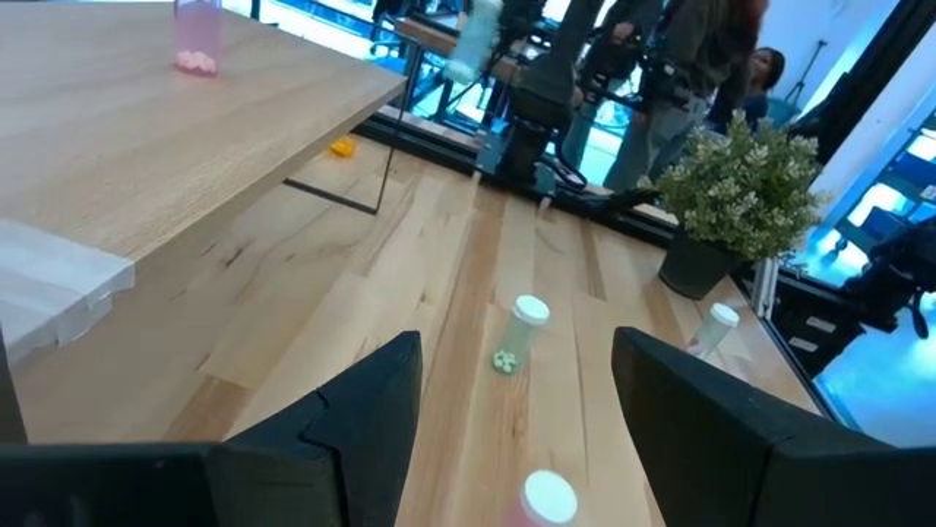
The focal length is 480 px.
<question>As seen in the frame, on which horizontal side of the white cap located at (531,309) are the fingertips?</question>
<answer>Left</answer>
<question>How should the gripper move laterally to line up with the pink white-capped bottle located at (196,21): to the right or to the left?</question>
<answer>Left</answer>
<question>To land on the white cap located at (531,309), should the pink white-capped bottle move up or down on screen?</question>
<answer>Down</answer>
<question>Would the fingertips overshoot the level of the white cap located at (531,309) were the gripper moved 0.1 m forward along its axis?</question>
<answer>No</answer>
